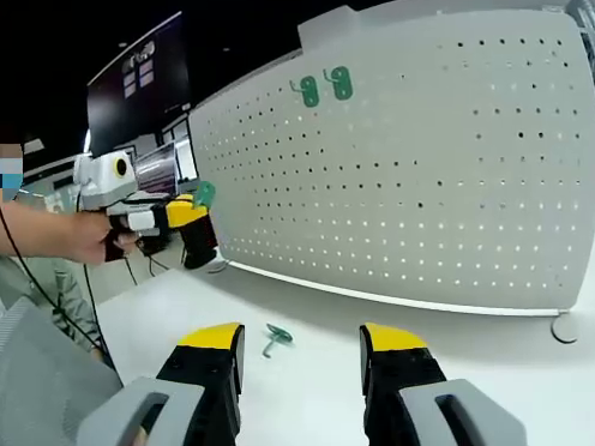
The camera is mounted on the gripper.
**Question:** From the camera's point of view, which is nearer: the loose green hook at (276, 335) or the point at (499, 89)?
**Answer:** Should be the point at (499, 89).

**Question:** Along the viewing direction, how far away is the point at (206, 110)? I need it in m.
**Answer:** Roughly 0.463 meters from the viewpoint.

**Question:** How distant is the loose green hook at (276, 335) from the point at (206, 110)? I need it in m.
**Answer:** Just about 0.438 meters.

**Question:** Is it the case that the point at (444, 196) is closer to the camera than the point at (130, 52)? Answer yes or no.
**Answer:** Yes.

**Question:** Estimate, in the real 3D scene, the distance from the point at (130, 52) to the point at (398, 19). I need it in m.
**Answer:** 2.659 meters or so.

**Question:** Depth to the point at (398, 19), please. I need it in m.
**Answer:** The depth is 1.909 meters.

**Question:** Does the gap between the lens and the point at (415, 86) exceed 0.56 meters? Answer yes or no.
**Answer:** No.

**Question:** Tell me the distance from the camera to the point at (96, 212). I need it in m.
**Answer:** Estimated at 0.247 meters.

